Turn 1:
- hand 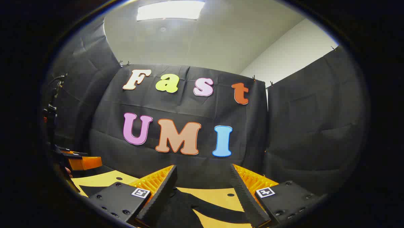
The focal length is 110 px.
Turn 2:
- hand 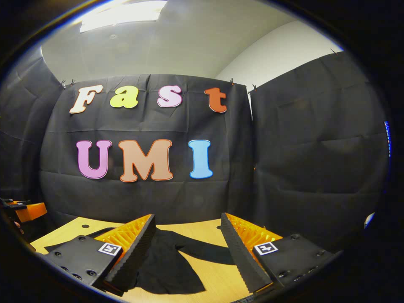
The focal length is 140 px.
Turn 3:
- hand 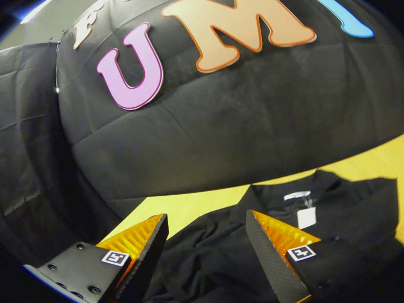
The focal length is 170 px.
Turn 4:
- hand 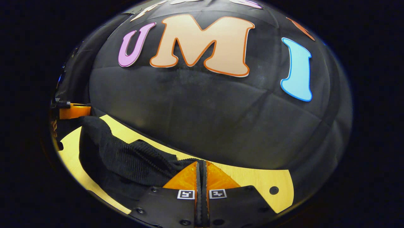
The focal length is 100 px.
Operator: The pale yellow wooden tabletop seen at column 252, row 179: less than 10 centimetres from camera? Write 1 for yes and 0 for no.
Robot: 0
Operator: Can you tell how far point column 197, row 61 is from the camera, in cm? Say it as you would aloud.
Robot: thirty-one centimetres
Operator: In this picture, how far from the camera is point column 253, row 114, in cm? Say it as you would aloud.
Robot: thirty-three centimetres
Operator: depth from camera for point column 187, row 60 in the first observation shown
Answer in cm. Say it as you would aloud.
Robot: two hundred sixty-five centimetres
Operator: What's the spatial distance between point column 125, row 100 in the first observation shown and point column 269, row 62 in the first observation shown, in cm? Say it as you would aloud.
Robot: two hundred fifty-seven centimetres
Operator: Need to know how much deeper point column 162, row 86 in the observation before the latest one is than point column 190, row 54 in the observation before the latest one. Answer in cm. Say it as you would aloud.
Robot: seven centimetres
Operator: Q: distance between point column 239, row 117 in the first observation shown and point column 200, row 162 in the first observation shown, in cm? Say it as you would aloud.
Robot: fifty-seven centimetres
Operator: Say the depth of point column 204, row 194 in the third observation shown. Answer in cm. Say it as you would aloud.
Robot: forty-six centimetres
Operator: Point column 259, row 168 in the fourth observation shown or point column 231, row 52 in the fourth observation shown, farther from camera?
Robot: point column 259, row 168 in the fourth observation shown
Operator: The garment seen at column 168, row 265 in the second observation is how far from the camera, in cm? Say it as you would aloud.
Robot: thirty-two centimetres
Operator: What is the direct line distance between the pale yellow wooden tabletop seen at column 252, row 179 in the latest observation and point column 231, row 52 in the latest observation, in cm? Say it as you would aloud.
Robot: fifty centimetres
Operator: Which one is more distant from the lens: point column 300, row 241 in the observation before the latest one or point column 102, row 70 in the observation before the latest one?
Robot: point column 102, row 70 in the observation before the latest one
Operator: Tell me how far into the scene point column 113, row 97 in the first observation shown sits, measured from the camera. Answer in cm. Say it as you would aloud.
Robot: eighty centimetres
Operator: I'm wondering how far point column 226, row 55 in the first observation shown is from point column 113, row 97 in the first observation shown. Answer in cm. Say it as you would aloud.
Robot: two hundred sixty-six centimetres
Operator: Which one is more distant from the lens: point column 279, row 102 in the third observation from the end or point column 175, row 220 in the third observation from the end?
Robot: point column 279, row 102 in the third observation from the end
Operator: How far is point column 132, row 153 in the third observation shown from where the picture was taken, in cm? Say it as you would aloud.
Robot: fifty-eight centimetres
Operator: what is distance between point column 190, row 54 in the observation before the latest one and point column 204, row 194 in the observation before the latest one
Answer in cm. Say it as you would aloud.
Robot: forty-five centimetres
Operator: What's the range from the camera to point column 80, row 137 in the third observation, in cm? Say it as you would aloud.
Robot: fifty-nine centimetres
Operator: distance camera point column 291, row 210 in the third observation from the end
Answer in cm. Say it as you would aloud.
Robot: seventy-six centimetres
